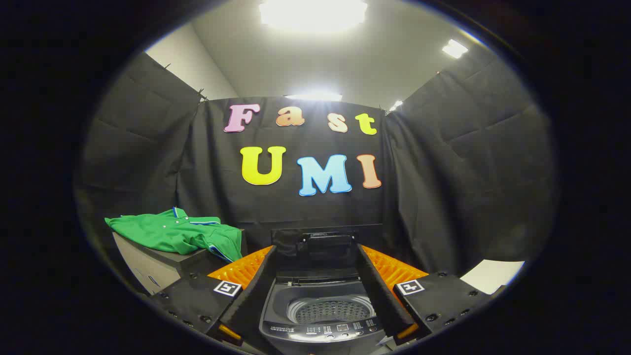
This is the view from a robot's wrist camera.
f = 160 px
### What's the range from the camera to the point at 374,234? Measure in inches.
18.0 inches.

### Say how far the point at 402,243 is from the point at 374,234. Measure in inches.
30.5 inches.

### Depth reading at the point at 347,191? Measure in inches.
41.9 inches.

